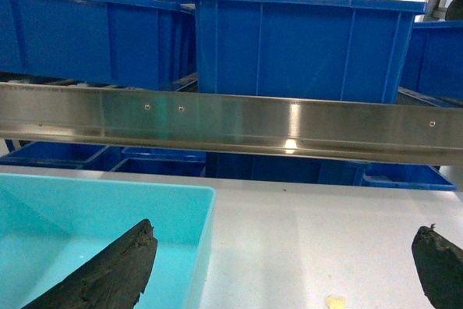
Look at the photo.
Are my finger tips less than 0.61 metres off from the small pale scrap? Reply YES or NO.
YES.
